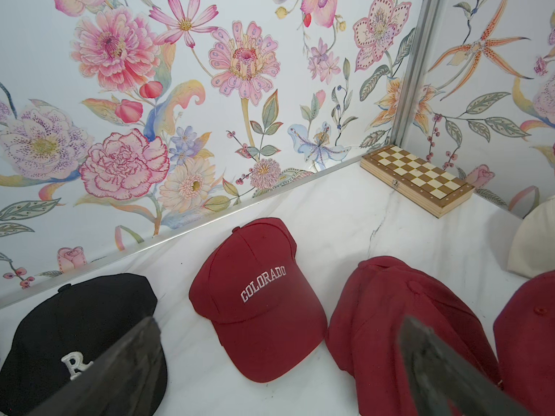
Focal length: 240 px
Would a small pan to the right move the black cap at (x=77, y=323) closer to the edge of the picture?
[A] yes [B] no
[A]
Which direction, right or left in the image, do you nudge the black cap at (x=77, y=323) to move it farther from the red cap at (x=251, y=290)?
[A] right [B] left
[B]
